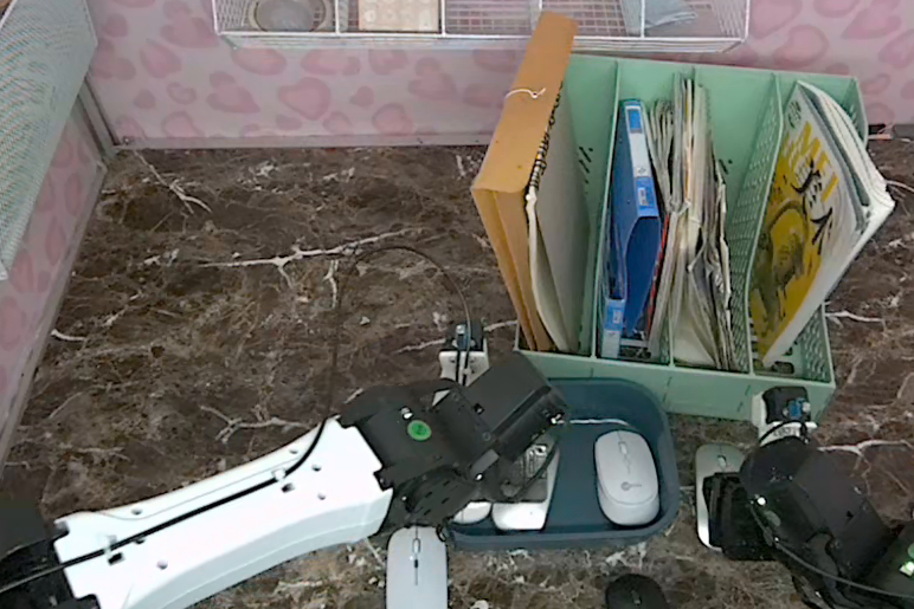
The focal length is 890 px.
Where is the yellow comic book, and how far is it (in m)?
(829, 195), 0.855 m
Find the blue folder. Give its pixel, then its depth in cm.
(635, 233), 86.9 cm
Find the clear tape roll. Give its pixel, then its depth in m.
(277, 11), 0.986 m
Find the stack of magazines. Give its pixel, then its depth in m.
(701, 317), 0.866 m
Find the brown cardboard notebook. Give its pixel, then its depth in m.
(501, 200), 0.743 m
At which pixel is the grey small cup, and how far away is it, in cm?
(664, 6), 102.2 cm
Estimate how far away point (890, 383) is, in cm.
99.1
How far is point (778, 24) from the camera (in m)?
1.131
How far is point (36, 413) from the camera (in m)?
0.976
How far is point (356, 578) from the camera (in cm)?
85.7
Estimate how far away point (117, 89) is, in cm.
119.6
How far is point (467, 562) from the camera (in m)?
0.867
